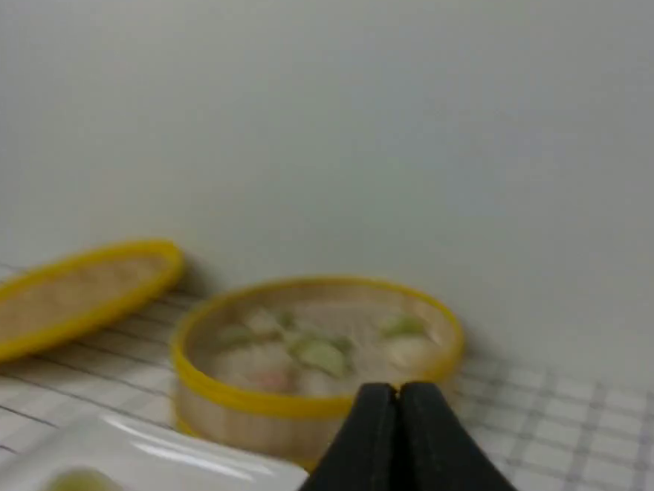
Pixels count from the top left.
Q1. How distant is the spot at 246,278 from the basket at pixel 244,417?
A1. 24.4 centimetres.

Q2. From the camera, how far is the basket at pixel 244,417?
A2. 48.5 centimetres.

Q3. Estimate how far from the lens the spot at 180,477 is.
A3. 48.6 centimetres.

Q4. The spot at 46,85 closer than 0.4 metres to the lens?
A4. No.

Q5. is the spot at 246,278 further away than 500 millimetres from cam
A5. Yes.

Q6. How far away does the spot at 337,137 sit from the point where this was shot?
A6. 60.9 centimetres.

